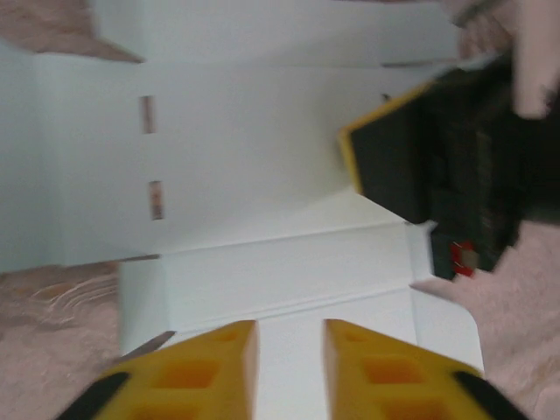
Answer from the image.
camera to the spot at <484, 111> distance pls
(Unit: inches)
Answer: 4.1 in
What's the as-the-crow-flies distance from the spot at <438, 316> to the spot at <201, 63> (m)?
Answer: 0.213 m
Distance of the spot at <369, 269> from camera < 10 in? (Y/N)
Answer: Y
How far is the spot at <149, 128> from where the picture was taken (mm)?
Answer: 180 mm
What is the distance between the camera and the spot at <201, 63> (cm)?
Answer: 19.0 cm
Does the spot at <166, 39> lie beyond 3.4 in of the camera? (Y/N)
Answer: Y
